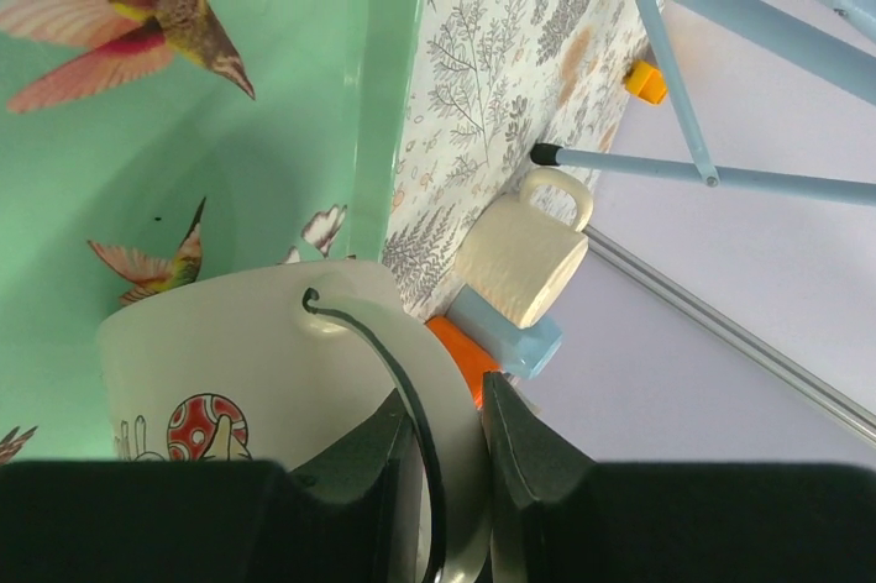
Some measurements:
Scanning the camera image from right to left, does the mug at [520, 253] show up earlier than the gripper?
Yes.
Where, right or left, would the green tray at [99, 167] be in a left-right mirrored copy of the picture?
Right.
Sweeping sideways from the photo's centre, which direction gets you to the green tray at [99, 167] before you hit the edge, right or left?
Left.
